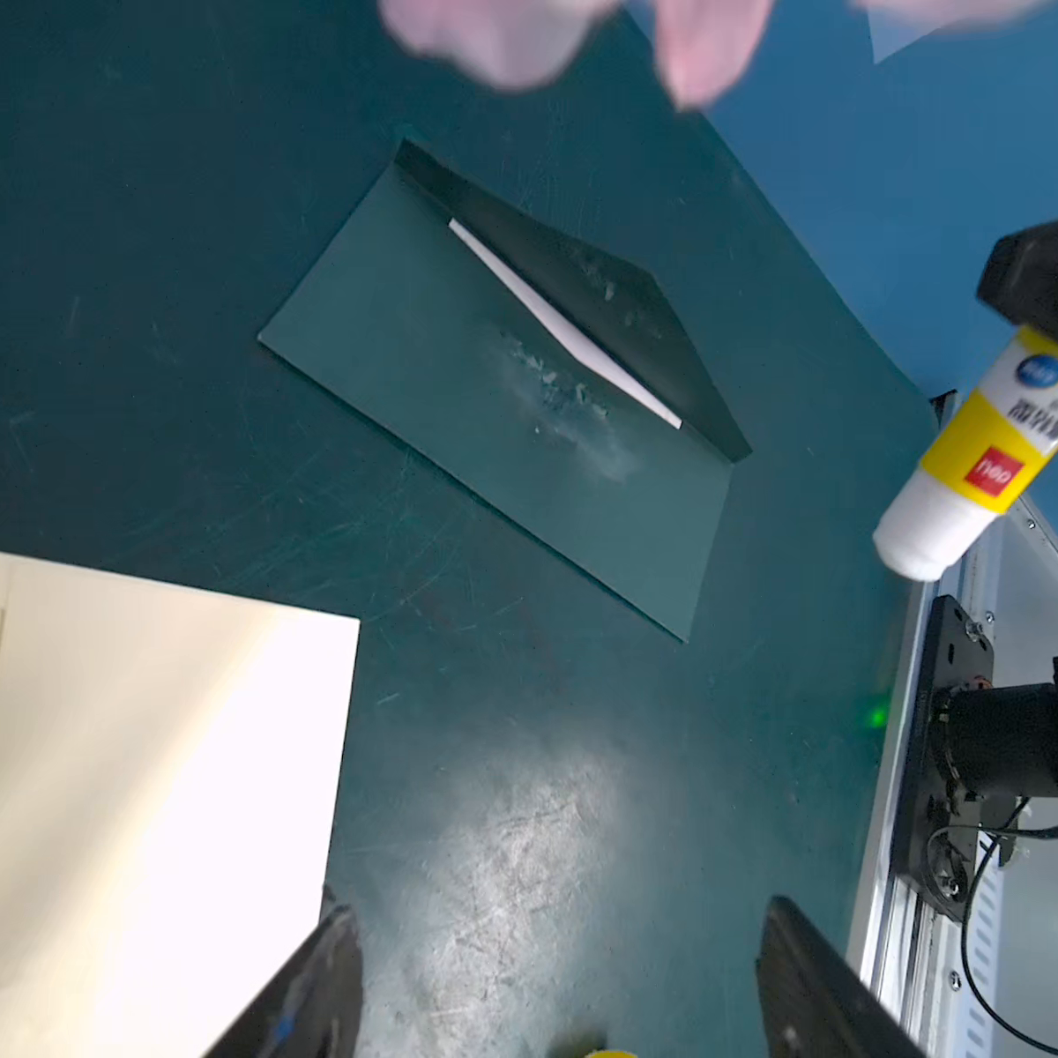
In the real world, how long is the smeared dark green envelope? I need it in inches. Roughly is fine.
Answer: around 9 inches
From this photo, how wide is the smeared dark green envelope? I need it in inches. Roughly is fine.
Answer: around 5 inches
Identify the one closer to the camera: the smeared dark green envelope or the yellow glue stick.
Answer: the yellow glue stick
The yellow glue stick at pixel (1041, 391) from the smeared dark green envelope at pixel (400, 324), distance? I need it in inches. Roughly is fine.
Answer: around 9 inches
